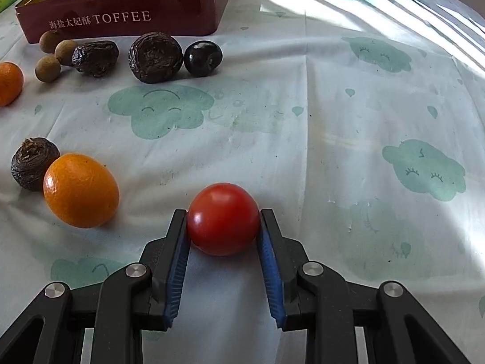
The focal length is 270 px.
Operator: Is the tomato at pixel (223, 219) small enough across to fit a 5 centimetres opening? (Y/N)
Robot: Y
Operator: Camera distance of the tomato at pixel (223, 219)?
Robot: 0.103 metres
